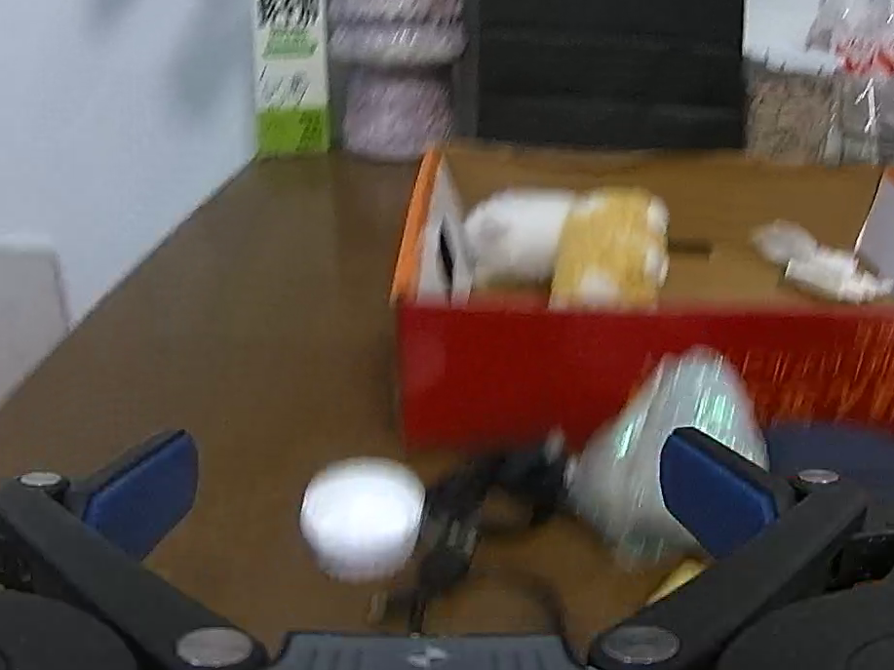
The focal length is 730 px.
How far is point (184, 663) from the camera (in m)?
0.056
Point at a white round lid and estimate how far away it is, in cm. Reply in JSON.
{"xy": [362, 515], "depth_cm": 23.5}
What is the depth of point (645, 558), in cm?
23.0
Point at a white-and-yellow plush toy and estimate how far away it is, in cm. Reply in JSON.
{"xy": [572, 237], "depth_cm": 38.0}
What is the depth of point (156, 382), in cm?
34.1
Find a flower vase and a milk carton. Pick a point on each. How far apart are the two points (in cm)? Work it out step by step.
Flower vase: at (396, 32), depth ≈ 65.3 cm
Milk carton: at (289, 42), depth ≈ 69.0 cm
Gap in the image plane ≈ 10.8 cm
Depth gap = 69.0 - 65.3 = 3.7 cm
Total distance = sqrt(gap in the image plane^2 + depth gap^2) = sqrt(10.8^2 + 3.7^2) = 11.4 cm
